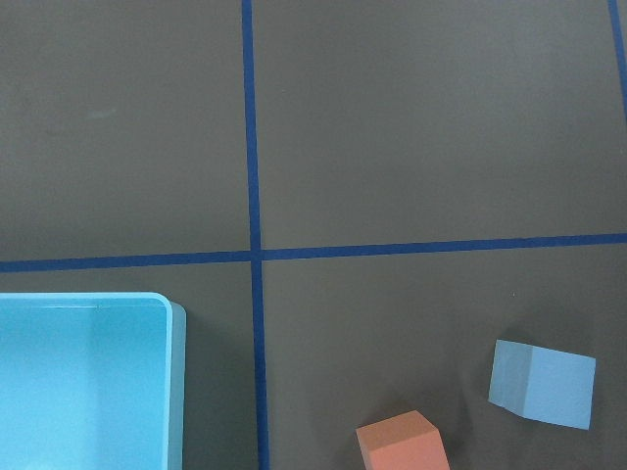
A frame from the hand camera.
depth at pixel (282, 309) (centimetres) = 43.4
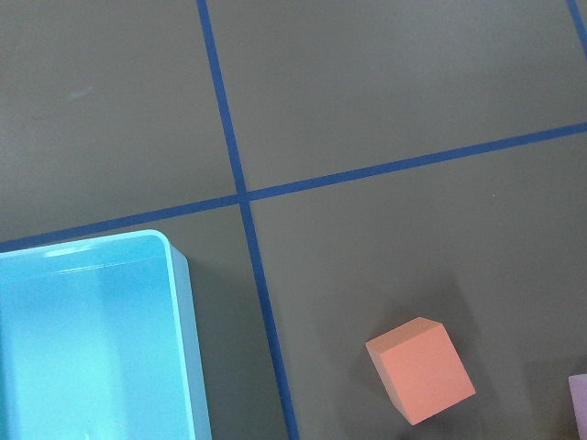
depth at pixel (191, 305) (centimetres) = 39.3
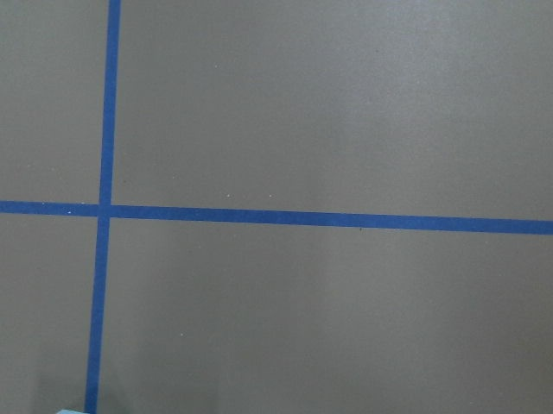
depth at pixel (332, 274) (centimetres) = 29.3
